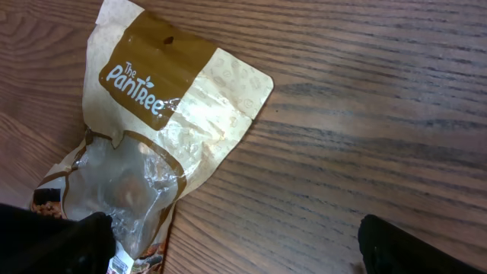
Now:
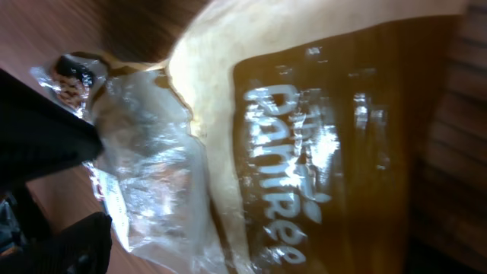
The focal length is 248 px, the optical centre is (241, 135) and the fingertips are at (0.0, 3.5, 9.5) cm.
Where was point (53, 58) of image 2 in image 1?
[31, 195]
